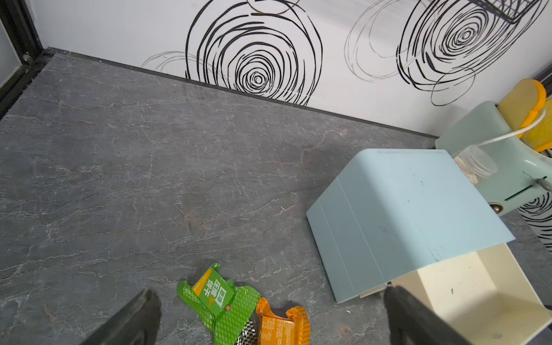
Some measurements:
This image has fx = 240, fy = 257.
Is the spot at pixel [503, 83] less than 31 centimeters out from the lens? no
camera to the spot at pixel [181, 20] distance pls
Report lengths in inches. It's roughly 17.7 inches from the lens.
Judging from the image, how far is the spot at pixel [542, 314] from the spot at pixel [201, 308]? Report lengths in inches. Somewhere around 14.8 inches.
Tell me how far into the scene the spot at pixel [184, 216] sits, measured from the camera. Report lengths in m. Its depth is about 0.339 meters.
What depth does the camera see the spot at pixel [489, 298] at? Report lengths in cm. About 30.6 centimeters.
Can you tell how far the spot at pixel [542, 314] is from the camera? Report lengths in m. The camera is 0.272 meters from the spot at pixel [542, 314].
